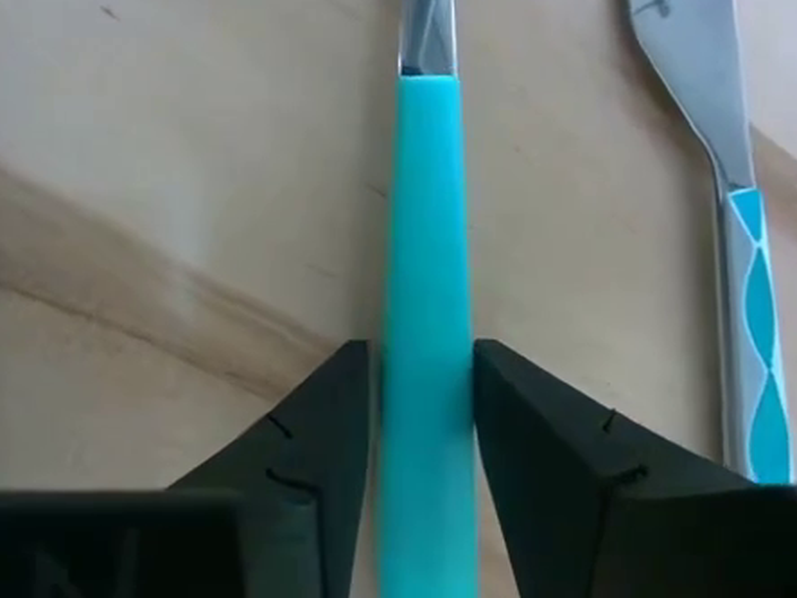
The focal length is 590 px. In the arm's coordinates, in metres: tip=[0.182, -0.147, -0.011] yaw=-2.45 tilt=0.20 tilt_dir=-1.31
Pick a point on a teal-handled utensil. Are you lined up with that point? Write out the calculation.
Teal-handled utensil: pixel (424, 293)
Spot straight below the gripper: (433, 369)
Offset right in the image ≈ -0.003 m
Offset up in the image ≈ 0.015 m
Image right, in the arm's axes = (cos(yaw), sin(yaw)) = (cos(-2.45), sin(-2.45)) = (-0.770, -0.638)
Image up, in the arm's axes = (-sin(yaw), cos(yaw)) = (0.638, -0.770)
Move = offset right × image right + offset up × image up = -0.003 × (-0.770, -0.638) + 0.015 × (0.638, -0.770) = (0.012, -0.010) m
New position = tip + move = (0.182, -0.147) + (0.012, -0.010) = (0.194, -0.157) m
Distance to move = √(0.012² + (-0.010)²) = 0.016 m
Lined up (within 0.02 m)? 0.016 < 0.02, so yes
